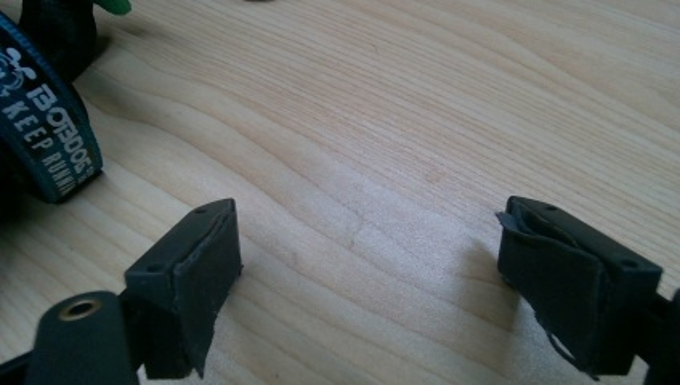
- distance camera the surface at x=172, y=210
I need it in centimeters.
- The depth is 11.4 cm.
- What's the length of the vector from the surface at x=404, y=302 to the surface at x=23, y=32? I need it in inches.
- Around 4.6 in.
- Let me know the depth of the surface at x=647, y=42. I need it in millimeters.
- 154 mm or so.
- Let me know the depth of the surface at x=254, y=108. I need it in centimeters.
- The depth is 13.5 cm.
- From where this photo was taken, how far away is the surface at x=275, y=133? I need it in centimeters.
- The camera is 12.9 cm from the surface at x=275, y=133.
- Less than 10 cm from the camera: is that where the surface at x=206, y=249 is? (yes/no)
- yes
